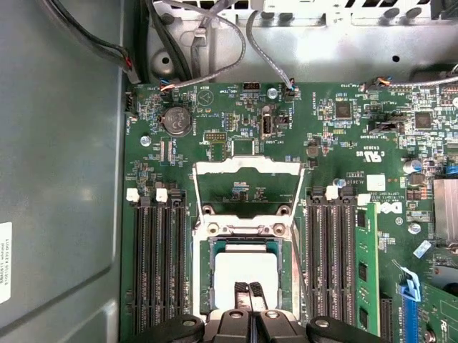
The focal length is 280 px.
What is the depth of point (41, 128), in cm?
12.6
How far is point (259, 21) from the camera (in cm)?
23.0
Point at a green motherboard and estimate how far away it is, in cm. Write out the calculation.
Position in the image: (352, 158)
Edge pixels: (123, 211), (441, 213)
Size in pixels = sqrt((441 - 123)^2 + (213 - 211)^2) = 318 px
True size: about 22.7 cm
Depth = focal length * true size / size in pixels = 280 * 22.7 / 318 = 20.0 cm
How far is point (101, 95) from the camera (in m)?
0.184
